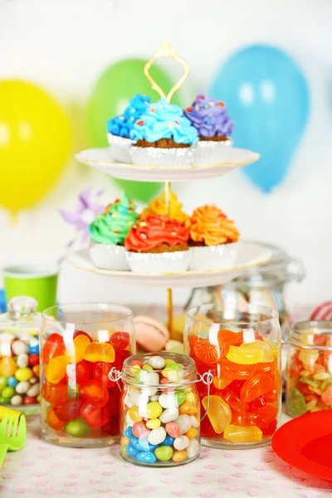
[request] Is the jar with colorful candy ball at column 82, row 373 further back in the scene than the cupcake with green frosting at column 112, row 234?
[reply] no
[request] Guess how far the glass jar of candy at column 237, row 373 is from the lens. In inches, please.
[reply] Close to 48.1 in.
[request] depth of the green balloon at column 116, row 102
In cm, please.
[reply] Maybe 195.5 cm.
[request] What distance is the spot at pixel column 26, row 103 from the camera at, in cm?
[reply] I'd say 194.9 cm.
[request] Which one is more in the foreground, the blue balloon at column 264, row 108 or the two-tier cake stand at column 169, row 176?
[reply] Closer: the two-tier cake stand
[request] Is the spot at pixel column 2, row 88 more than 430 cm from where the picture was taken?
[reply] no
